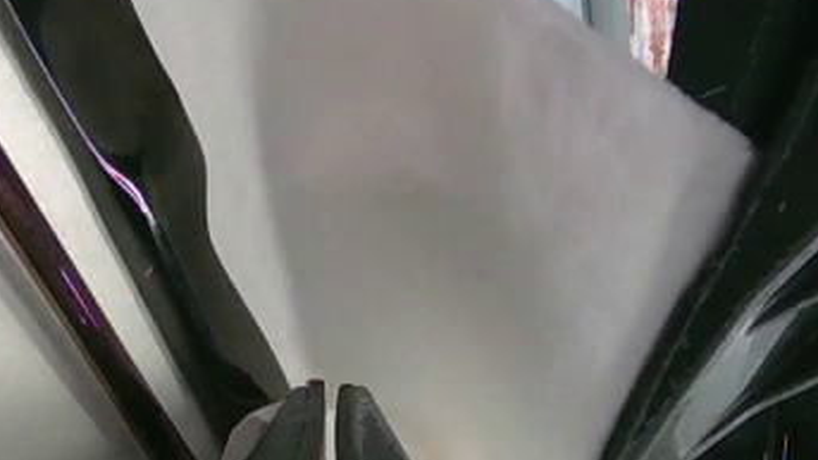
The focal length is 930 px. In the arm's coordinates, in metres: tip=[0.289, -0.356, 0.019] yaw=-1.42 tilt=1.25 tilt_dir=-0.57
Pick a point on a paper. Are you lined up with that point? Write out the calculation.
Paper: pixel (471, 206)
Where the gripper would land if lowered straight down: (259, 400)
Offset right in the picture ≈ 0.004 m
Offset up in the picture ≈ 0.032 m
Picture right, in the arm's axes = (cos(yaw), sin(yaw)) = (cos(-1.42), sin(-1.42)) = (0.150, -0.989)
Picture up, in the arm's axes = (-sin(yaw), cos(yaw)) = (0.989, 0.150)
Move = offset right × picture right + offset up × picture up = 0.004 × (0.150, -0.989) + 0.032 × (0.989, 0.150) = (0.032, 0.001) m
Goal = tip + move = (0.289, -0.356) + (0.032, 0.001) = (0.321, -0.355) m
Length of the move = √(0.032² + 0.001²) = 0.032 m
Lined up (within 0.02 m)? 0.032 ≥ 0.02, so no
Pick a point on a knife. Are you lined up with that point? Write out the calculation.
Knife: pixel (77, 36)
Where the gripper would land if lowered straight down: (259, 400)
Offset right in the picture ≈ -0.044 m
Offset up in the picture ≈ 0.052 m
Picture right, in the arm's axes = (cos(yaw), sin(yaw)) = (cos(-1.42), sin(-1.42)) = (0.150, -0.989)
Picture up, in the arm's axes = (-sin(yaw), cos(yaw)) = (0.989, 0.150)
Move = offset right × picture right + offset up × picture up = -0.044 × (0.150, -0.989) + 0.052 × (0.989, 0.150) = (0.045, 0.051) m
Goal = tip + move = (0.289, -0.356) + (0.045, 0.051) = (0.334, -0.305) m
Length of the move = √(0.045² + 0.051²) = 0.068 m
Lined up (within 0.02 m)? 0.068 ≥ 0.02, so no
